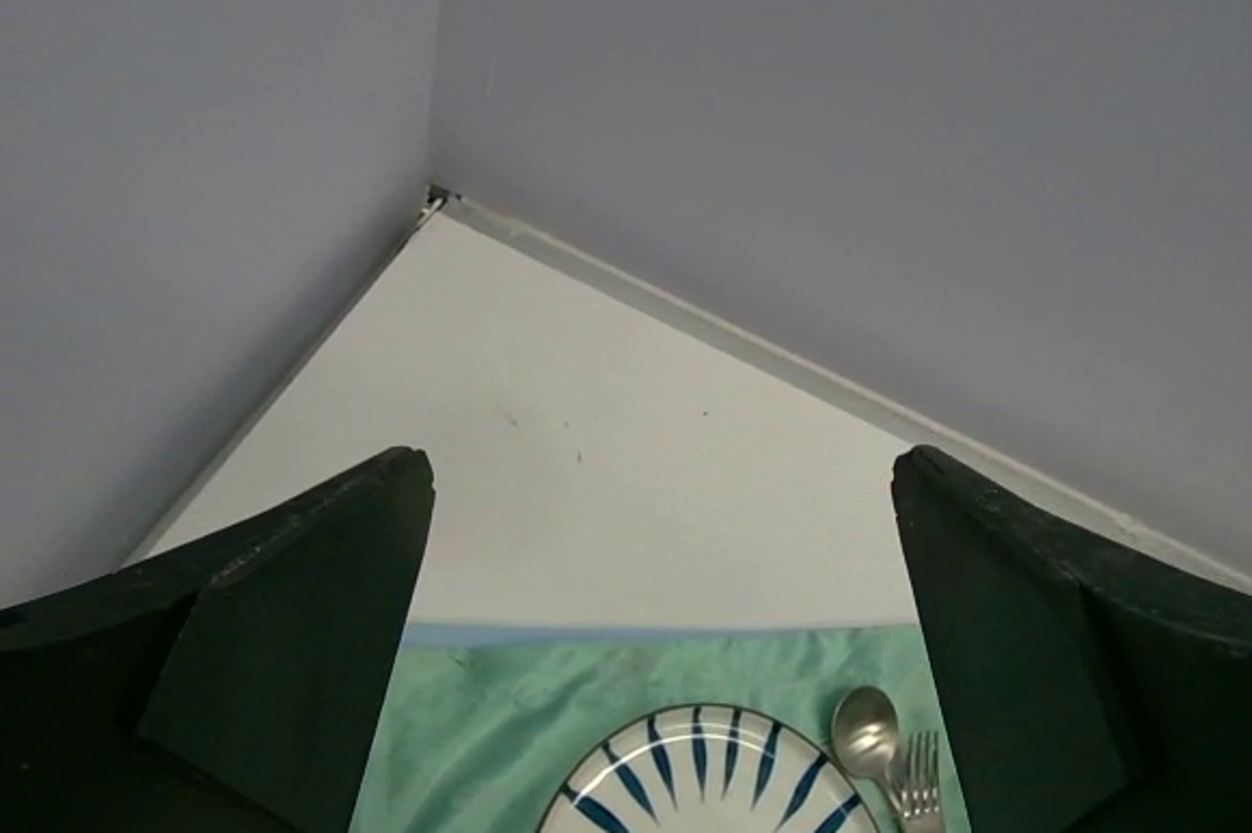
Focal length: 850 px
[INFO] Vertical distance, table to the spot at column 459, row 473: 0 mm
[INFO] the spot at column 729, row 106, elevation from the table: 173 mm
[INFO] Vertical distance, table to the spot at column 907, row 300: 94 mm
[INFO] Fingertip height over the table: 362 mm
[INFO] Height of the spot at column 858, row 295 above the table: 79 mm
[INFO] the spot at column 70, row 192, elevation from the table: 202 mm
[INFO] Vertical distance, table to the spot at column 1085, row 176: 236 mm
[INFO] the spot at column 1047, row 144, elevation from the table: 243 mm
